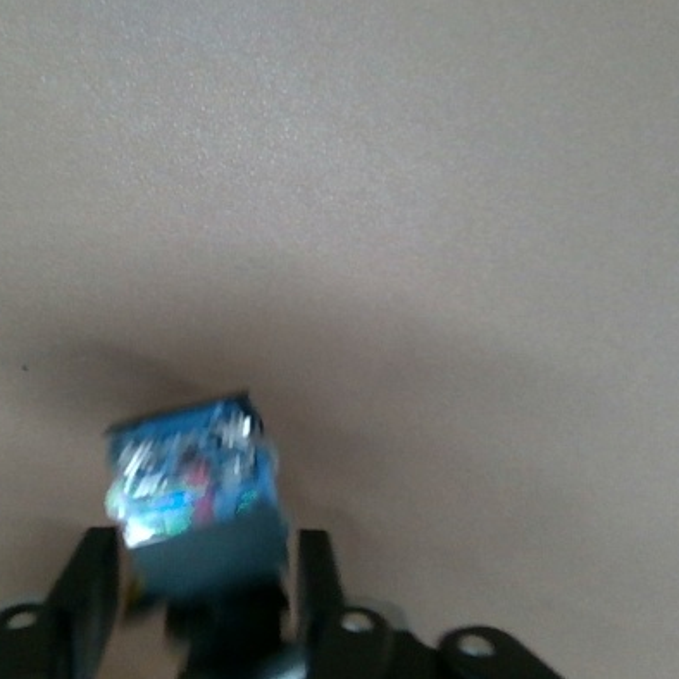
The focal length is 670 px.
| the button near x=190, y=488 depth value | 13.8 cm. |
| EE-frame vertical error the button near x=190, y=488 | Up: 2.9 cm. |
